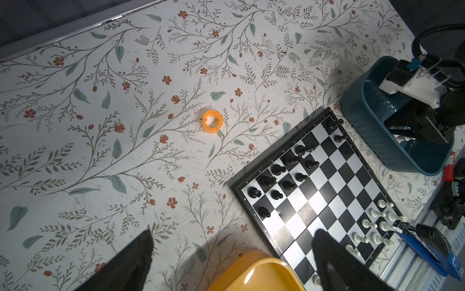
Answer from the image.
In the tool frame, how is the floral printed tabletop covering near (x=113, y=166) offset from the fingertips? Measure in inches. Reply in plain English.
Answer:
In the gripper's frame, the offset from the fingertips to the floral printed tabletop covering near (x=113, y=166) is 7.6 in to the left, 2.4 in down and 6.6 in forward.
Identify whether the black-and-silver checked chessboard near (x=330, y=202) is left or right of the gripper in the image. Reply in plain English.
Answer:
For alignment with the black-and-silver checked chessboard near (x=330, y=202), the direction of travel is right.
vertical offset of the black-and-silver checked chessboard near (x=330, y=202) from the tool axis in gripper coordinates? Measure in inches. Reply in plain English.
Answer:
In the gripper's frame, the vertical correction needed to align with the black-and-silver checked chessboard near (x=330, y=202) is 6.1 in down.
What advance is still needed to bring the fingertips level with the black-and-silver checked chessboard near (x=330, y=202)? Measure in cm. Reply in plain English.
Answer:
The axial distance from the jaws to the black-and-silver checked chessboard near (x=330, y=202) is 18.1 cm.
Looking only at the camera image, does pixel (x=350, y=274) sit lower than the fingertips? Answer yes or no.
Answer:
Yes.
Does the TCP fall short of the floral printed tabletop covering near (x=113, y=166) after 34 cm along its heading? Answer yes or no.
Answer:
No.
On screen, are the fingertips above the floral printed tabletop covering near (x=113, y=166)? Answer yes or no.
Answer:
No.
